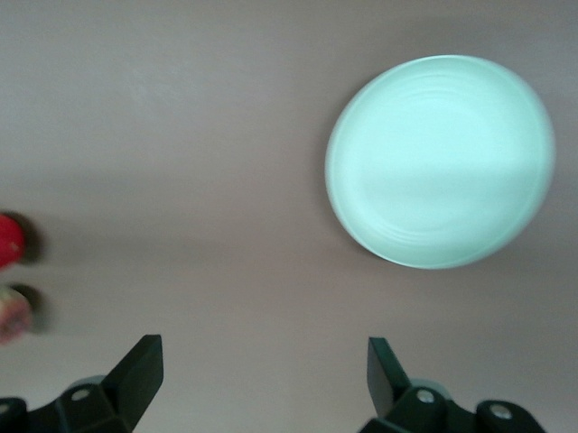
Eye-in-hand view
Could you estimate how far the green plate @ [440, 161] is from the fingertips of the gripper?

30.7 centimeters

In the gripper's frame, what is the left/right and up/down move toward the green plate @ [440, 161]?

right: 17.8 centimeters, up: 9.5 centimeters

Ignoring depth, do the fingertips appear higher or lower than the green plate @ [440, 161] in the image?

lower

